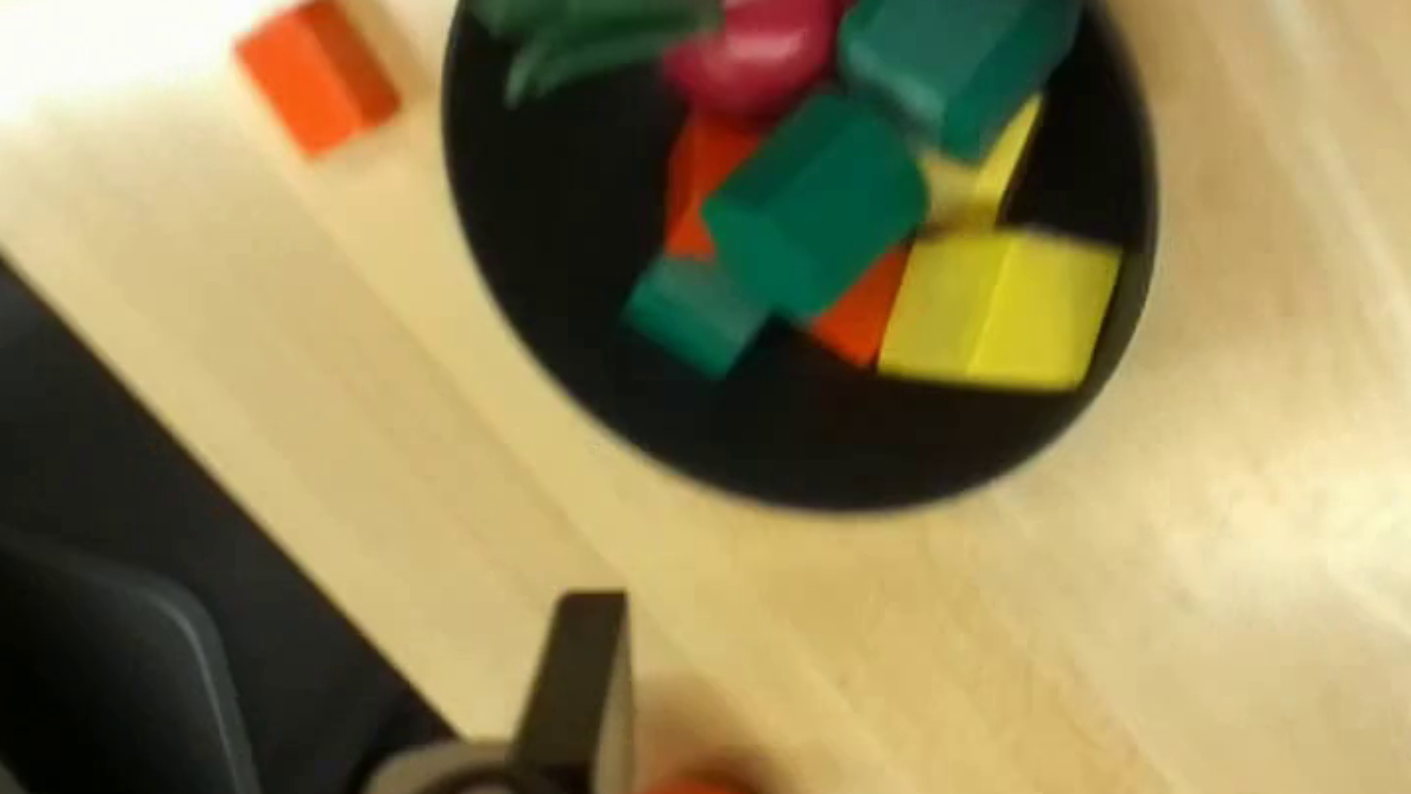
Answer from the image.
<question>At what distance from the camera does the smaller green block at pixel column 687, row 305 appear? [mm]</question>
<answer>382 millimetres.</answer>
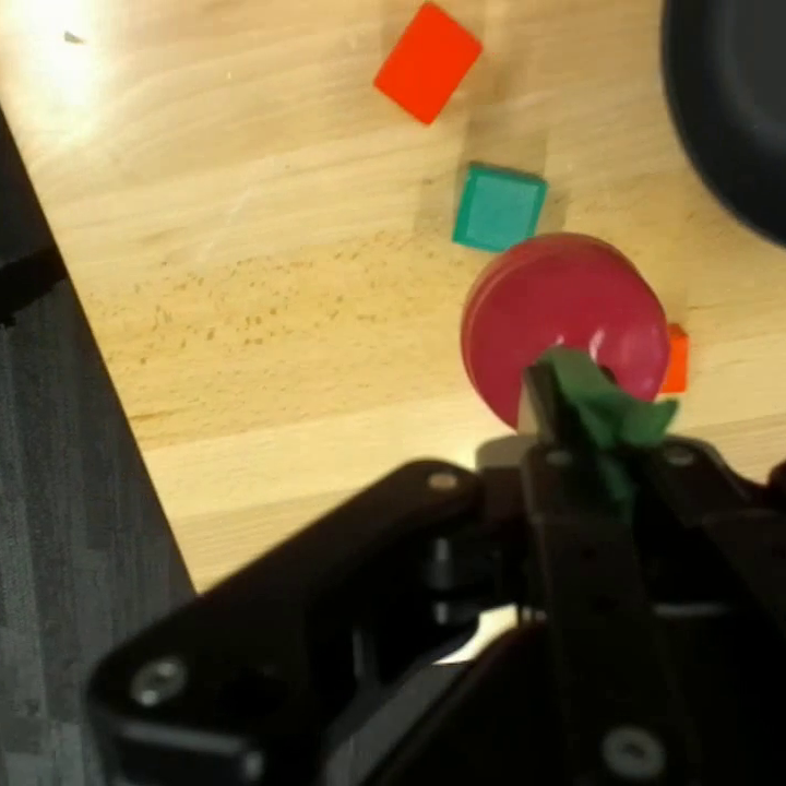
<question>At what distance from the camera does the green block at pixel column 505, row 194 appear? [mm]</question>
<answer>332 millimetres.</answer>
